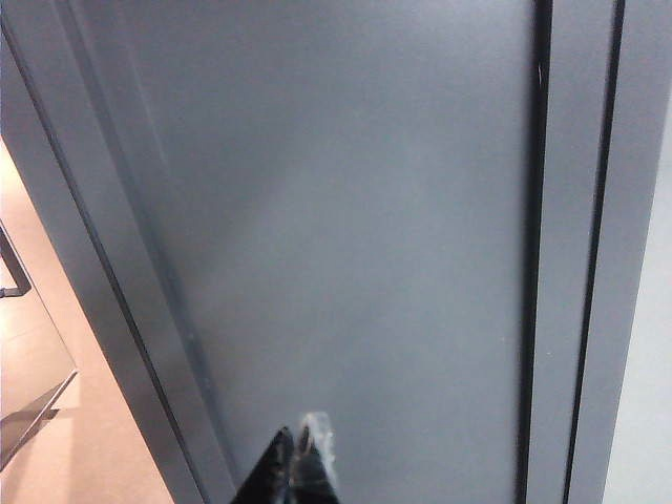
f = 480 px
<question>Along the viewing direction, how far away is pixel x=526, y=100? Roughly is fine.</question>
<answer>~24cm</answer>
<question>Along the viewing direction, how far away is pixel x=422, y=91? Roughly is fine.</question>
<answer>~23cm</answer>
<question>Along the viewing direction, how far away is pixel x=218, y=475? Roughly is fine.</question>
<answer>~36cm</answer>
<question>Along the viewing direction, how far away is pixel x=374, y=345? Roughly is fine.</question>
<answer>~31cm</answer>
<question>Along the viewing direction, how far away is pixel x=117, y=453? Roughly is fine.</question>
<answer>~126cm</answer>
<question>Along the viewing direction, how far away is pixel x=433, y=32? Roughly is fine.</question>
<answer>~22cm</answer>
